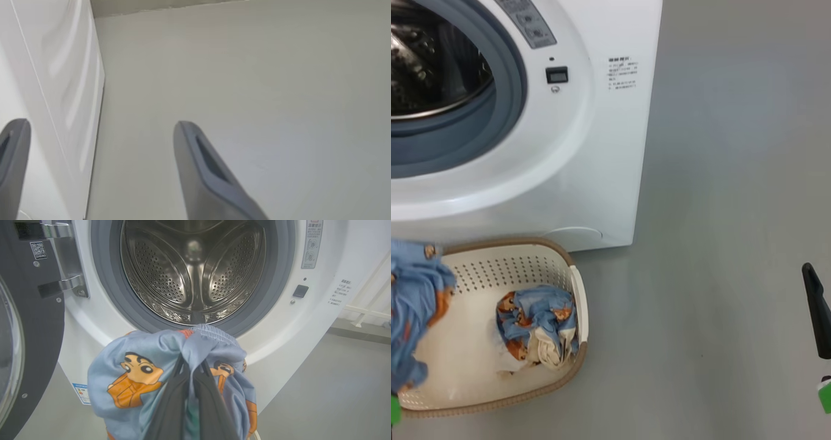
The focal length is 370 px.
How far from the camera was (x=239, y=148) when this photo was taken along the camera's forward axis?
604mm

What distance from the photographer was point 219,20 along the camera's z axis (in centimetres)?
87.0

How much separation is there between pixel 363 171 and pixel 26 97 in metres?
0.459

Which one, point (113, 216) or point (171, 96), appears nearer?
point (113, 216)

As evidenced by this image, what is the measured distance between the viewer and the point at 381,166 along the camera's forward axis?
575mm

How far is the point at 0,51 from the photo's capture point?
0.265 metres

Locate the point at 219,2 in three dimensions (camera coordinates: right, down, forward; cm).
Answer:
(5.8, -26.7, 93.2)

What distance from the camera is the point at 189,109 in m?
0.667

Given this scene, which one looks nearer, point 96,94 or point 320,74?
point 96,94

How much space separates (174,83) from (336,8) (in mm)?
412

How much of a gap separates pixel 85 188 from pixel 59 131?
14.2cm

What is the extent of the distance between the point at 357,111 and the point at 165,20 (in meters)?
0.441

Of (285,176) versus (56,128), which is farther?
(285,176)

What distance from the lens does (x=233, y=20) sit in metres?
0.868

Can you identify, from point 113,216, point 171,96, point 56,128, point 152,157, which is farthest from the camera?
point 171,96

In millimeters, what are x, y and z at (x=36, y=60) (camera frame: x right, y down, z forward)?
(-155, -47, 338)

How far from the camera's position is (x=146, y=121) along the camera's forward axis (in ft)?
2.136

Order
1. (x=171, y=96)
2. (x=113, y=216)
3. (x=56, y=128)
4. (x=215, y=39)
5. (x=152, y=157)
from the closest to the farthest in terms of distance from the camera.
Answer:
1. (x=56, y=128)
2. (x=113, y=216)
3. (x=152, y=157)
4. (x=171, y=96)
5. (x=215, y=39)

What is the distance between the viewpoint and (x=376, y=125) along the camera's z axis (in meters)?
0.630

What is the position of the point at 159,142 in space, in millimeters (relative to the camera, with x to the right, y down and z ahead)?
(-60, 54, 615)

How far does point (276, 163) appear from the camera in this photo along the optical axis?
583 mm

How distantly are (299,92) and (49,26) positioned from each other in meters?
0.454

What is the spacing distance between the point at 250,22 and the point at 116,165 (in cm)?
46.4
